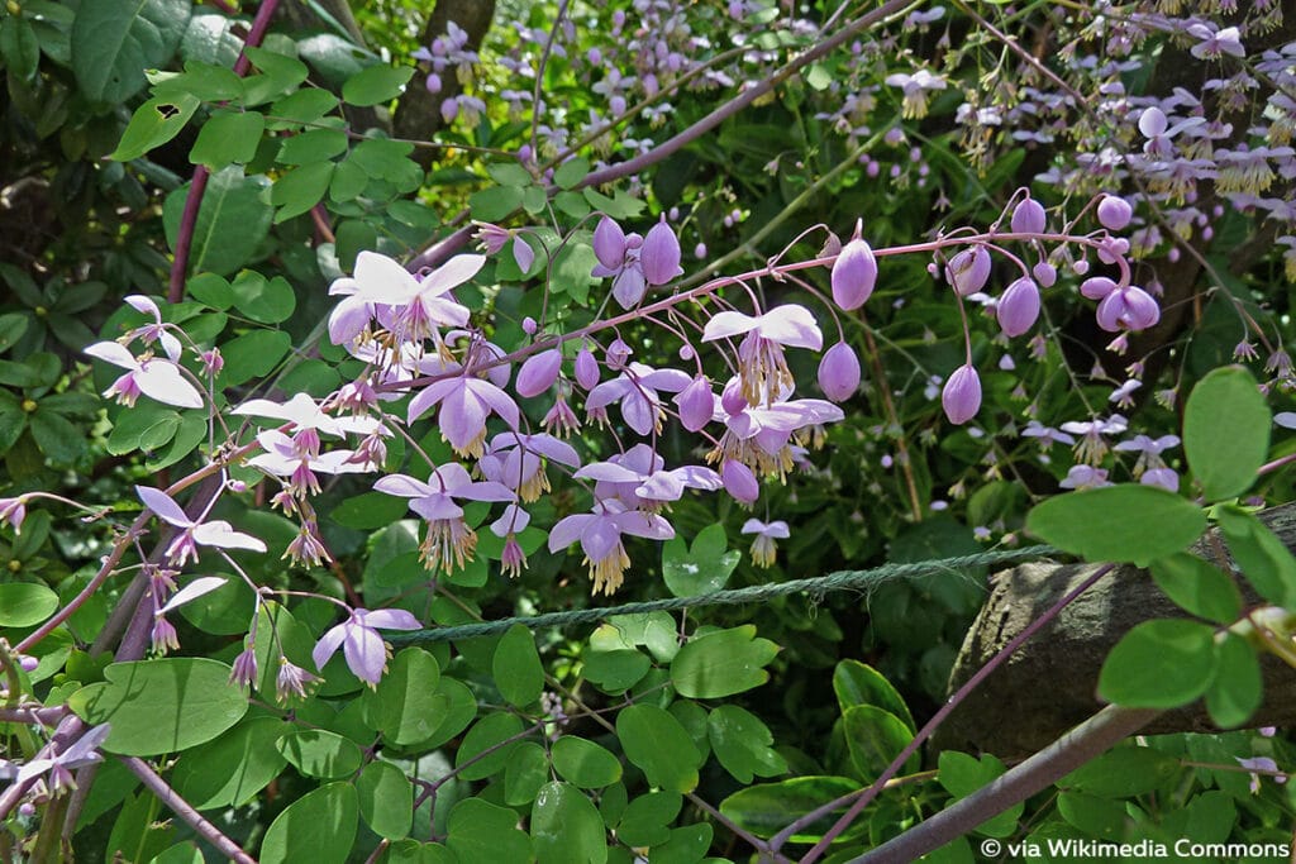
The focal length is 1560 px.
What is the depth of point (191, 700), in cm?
25.4
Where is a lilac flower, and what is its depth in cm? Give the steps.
Pixel: (399, 299)
Opposite edges: (329, 315), (484, 265)
Apparent size = sqrt((484 - 329)^2 + (315 - 265)^2) = 163 px
Actual size ≈ 2.4 cm
Distance from the camera = focal length * actual size / apparent size = 1560 * 2.4 / 163 = 23.0 cm
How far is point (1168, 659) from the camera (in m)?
0.185
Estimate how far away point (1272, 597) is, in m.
0.196
